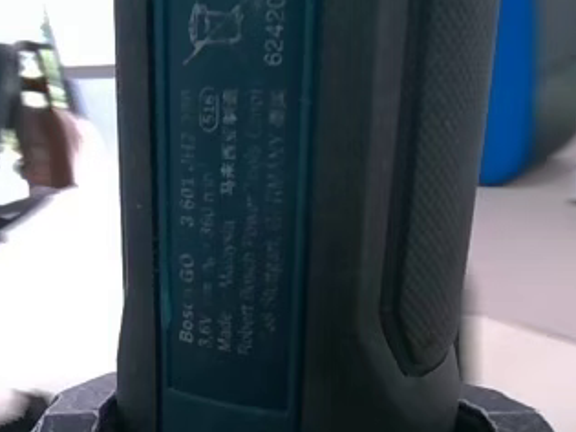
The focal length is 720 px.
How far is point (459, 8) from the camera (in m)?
0.06
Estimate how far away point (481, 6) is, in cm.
6.2
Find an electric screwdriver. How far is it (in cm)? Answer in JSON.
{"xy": [308, 21], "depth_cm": 5.7}
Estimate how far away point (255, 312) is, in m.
0.06
